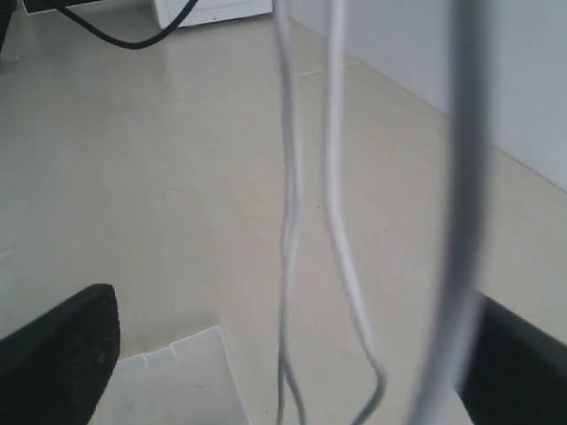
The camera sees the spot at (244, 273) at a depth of 0.452 m.
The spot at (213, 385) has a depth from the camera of 0.358 m.
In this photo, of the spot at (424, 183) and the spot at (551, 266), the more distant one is the spot at (424, 183).
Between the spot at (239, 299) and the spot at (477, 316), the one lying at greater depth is the spot at (239, 299).
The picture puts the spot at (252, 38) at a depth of 1.012 m.
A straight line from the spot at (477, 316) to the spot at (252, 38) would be 0.995 m long.
